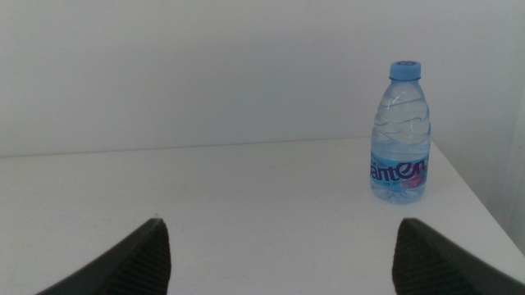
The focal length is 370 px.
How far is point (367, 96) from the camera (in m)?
0.595
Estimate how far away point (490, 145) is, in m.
0.619
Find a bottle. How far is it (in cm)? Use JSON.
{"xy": [402, 122], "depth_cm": 41.3}
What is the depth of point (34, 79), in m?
0.615
